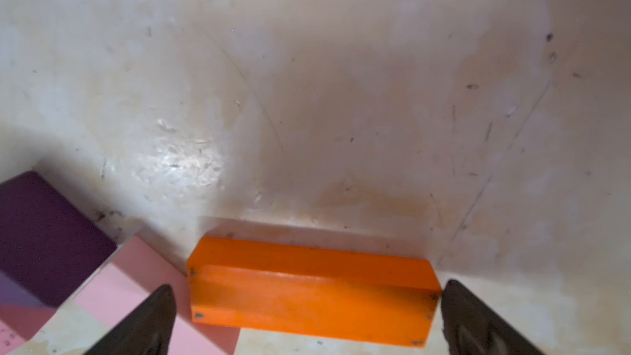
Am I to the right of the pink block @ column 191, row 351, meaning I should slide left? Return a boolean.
True
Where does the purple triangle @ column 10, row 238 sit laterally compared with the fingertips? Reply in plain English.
I'd say 0.095m left.
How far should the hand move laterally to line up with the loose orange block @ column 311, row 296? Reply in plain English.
Roughly 0.003m right.
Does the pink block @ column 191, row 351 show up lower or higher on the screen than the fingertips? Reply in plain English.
In the shot, the pink block @ column 191, row 351 appears lower than the fingertips.
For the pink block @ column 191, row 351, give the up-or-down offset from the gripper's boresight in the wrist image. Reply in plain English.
The pink block @ column 191, row 351 is 0.030m down.
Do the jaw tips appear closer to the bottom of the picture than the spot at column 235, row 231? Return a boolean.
True.
